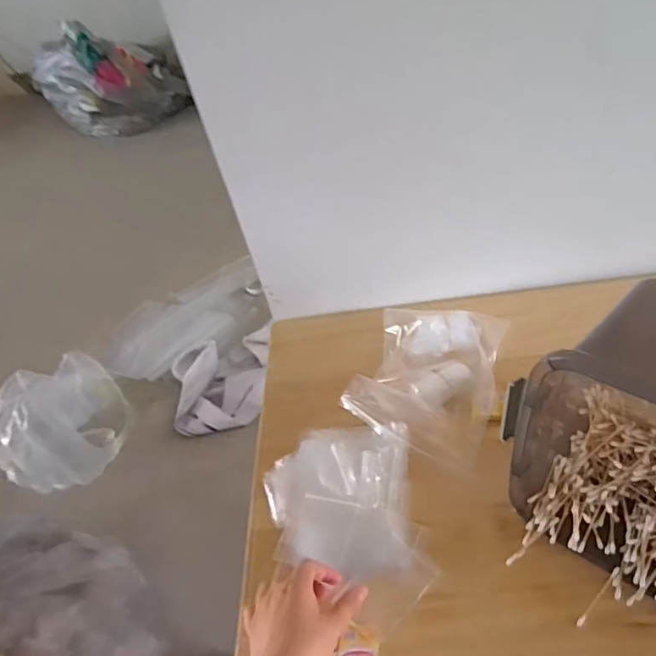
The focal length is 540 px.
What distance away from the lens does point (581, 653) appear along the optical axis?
45.3 cm

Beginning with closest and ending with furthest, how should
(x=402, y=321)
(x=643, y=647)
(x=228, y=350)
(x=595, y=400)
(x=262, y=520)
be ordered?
(x=643, y=647)
(x=595, y=400)
(x=262, y=520)
(x=402, y=321)
(x=228, y=350)

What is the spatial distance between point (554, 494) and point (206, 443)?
1.009 metres

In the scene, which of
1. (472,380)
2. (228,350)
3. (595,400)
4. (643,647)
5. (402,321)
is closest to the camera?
(643,647)

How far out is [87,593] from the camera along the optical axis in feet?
3.493

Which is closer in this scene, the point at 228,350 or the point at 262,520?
the point at 262,520

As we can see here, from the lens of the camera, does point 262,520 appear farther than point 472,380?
No

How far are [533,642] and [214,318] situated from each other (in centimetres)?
138.6

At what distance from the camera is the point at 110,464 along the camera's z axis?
1.381 metres

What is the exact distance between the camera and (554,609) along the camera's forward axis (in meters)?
0.487

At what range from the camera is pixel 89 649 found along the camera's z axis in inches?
39.79

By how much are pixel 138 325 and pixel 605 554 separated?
1621 millimetres

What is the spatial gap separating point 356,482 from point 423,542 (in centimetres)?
10.4

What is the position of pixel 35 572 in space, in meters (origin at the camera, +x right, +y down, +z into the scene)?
(-0.549, 0.487, 1.140)

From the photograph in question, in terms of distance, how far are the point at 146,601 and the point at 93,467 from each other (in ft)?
1.313

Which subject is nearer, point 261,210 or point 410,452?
point 410,452

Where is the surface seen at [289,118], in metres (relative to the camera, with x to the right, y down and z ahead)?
(-0.038, -0.271, 0.777)

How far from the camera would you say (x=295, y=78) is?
0.758 metres

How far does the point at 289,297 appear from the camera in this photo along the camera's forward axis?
0.884 m

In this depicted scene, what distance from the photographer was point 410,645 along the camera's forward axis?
1.640 ft

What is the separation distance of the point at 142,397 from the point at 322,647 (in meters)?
1.263

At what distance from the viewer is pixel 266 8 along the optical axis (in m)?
0.713

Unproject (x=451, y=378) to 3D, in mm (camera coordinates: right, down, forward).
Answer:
(165, 69, 679)
